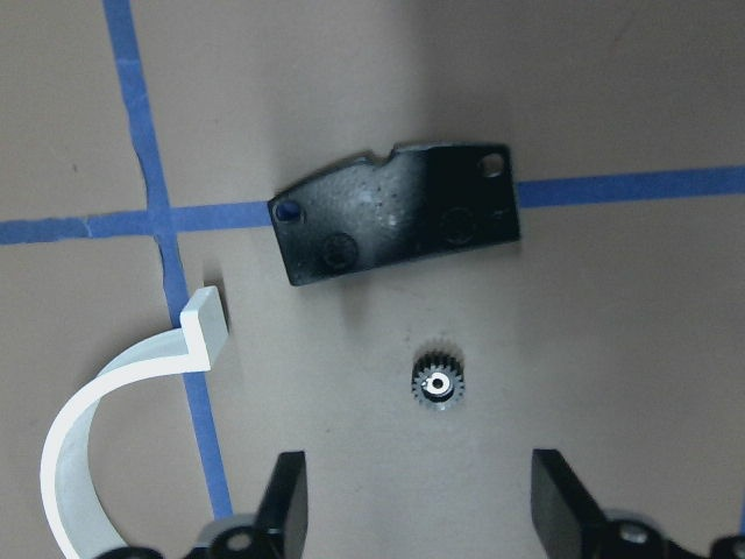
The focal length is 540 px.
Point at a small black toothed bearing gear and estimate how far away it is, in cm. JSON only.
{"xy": [438, 387], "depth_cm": 22.2}
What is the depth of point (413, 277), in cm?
21.3
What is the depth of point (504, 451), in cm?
23.6
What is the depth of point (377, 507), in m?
0.25
